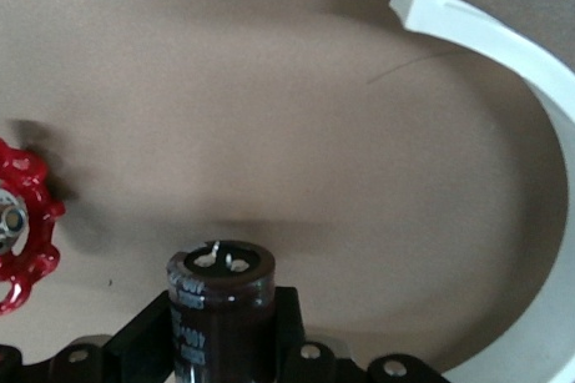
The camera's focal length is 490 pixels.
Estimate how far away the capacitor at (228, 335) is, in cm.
13.5
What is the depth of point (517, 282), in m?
0.162
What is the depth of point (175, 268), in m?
0.131
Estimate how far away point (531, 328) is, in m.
0.161
